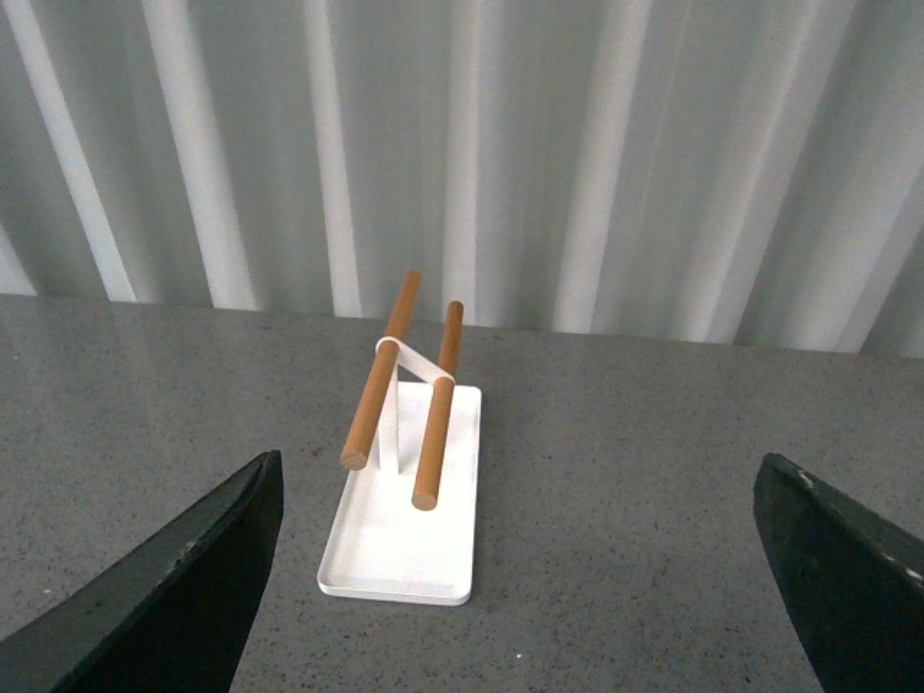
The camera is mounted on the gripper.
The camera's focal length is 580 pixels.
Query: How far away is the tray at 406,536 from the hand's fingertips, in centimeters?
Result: Estimated at 35.4 centimeters.
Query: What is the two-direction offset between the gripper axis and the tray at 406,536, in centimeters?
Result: Move the gripper 5.0 centimeters to the left and 26.5 centimeters down.
